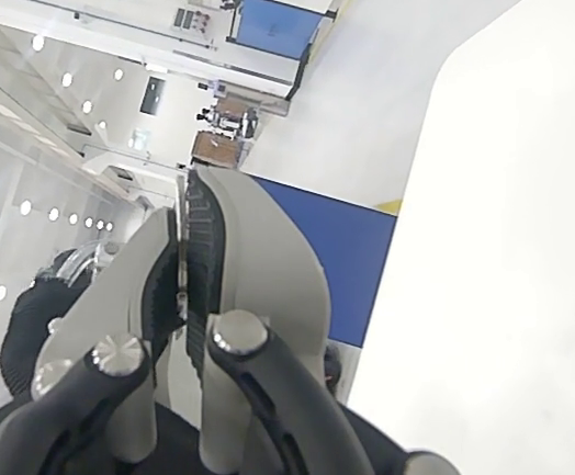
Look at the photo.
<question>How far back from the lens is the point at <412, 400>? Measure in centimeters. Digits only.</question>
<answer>58.6</answer>
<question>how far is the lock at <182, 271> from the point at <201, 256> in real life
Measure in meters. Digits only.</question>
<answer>0.007</answer>
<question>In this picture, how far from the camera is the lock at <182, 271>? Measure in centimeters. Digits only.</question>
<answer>12.1</answer>
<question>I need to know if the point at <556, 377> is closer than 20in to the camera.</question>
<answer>yes</answer>
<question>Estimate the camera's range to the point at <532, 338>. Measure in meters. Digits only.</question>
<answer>0.457</answer>
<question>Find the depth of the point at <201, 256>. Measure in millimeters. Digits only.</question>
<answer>118</answer>
